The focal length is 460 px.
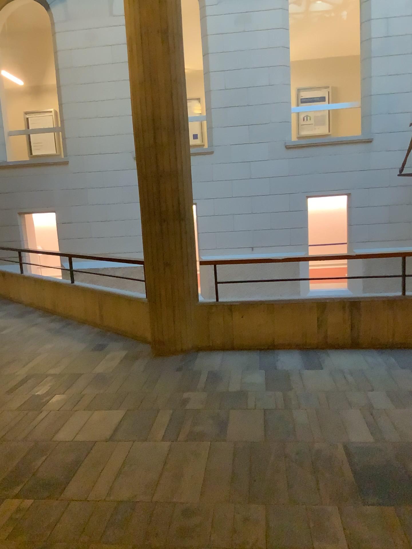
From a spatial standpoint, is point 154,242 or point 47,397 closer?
point 47,397

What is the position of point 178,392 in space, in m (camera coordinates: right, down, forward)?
(-0.22, 1.00, 3.69)

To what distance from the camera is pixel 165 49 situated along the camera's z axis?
4.28 meters

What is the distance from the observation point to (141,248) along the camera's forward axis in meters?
4.57

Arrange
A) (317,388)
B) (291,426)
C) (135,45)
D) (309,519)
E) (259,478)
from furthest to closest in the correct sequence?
(135,45)
(317,388)
(291,426)
(259,478)
(309,519)

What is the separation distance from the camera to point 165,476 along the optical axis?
2.56 meters

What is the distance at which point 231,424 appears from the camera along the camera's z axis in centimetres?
310

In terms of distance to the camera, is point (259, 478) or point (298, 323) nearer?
point (259, 478)

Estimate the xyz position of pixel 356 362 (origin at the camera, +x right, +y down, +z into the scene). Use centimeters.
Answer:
(137, 85, 412)

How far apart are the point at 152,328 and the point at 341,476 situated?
2646mm

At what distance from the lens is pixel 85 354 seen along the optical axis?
4.77 m

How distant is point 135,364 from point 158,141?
2160 millimetres

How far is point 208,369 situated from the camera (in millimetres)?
4199

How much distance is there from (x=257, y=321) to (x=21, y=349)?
8.41 feet

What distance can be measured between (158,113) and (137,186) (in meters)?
0.72

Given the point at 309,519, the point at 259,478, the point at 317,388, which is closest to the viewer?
the point at 309,519

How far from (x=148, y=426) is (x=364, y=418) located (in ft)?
4.86

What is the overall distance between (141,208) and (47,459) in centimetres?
241

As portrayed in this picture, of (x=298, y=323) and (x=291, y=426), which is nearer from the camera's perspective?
(x=291, y=426)

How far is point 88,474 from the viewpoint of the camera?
8.61 feet

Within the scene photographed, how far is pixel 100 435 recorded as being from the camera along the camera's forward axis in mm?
3070

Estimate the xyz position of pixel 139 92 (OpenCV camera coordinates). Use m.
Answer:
(-0.61, -1.65, 4.27)

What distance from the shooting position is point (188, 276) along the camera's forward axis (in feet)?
15.1
